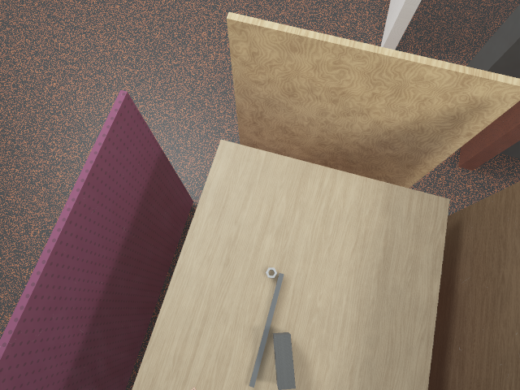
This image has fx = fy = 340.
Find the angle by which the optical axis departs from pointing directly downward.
18°

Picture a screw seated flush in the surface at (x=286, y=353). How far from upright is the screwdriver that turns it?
0°

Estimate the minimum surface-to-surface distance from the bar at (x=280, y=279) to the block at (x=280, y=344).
0.011m

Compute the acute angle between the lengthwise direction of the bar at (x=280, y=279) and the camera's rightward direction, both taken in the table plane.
74°

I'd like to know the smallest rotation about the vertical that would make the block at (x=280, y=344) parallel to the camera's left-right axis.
86°

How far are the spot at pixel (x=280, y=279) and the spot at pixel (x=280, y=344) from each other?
0.159m

